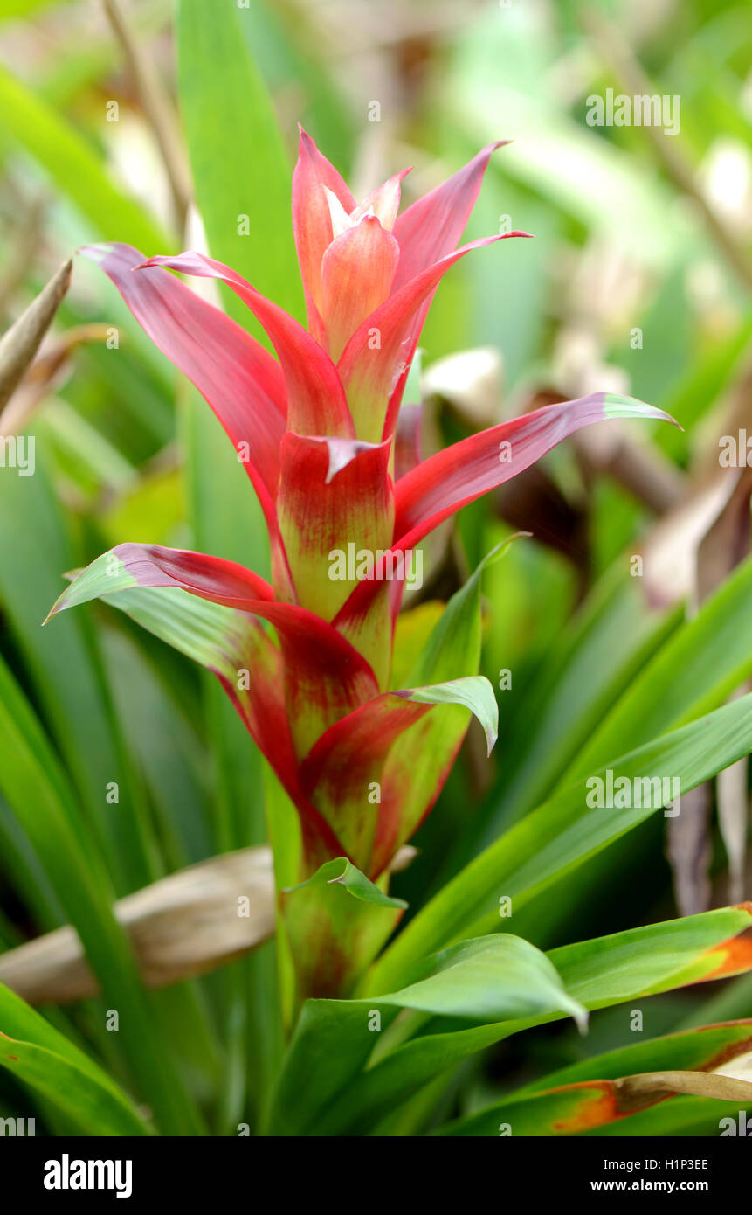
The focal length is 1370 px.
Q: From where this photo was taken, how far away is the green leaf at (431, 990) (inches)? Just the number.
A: 12.8
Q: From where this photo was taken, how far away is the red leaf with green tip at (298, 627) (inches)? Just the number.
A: 13.6
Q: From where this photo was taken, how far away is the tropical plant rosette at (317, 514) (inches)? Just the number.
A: 13.5
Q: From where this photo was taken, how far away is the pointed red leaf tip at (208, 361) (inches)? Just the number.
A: 13.9
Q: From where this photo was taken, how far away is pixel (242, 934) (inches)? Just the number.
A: 17.9
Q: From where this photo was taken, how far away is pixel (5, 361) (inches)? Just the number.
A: 16.3
